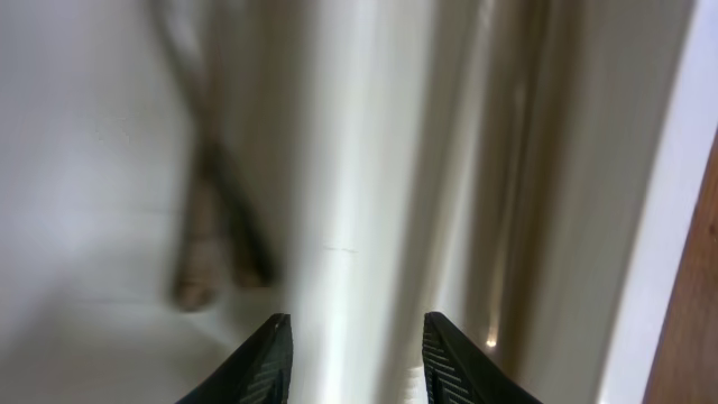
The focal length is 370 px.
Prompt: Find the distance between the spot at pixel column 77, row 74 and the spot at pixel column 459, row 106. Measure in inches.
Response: The distance is about 5.6 inches.

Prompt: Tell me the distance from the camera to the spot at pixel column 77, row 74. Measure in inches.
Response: Depth: 5.1 inches.

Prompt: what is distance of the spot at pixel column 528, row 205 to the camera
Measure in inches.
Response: Somewhere near 6.0 inches.

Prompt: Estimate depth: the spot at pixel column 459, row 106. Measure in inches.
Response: 5.7 inches or so.

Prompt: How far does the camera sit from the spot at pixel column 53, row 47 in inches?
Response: About 4.9 inches from the camera.

